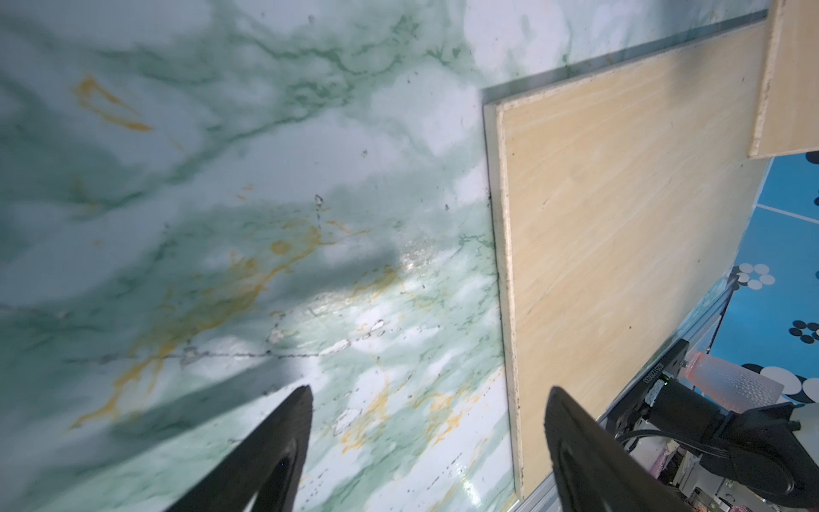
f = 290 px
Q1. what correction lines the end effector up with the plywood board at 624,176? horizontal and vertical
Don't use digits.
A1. Thirteen centimetres right, then four centimetres up.

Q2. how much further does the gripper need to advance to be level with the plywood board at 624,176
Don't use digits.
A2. Eleven centimetres.

